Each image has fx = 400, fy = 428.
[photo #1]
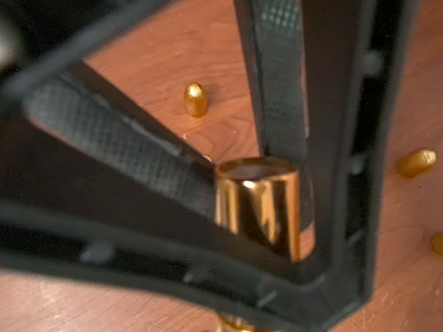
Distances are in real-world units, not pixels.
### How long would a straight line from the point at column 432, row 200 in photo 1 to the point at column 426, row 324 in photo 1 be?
93 millimetres

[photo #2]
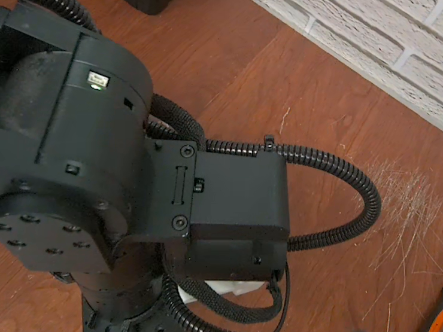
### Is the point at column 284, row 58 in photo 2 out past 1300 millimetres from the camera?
No

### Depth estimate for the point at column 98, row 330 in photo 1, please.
308 millimetres

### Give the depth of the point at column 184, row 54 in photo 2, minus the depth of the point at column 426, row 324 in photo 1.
303 millimetres

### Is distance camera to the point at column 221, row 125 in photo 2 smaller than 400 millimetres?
No

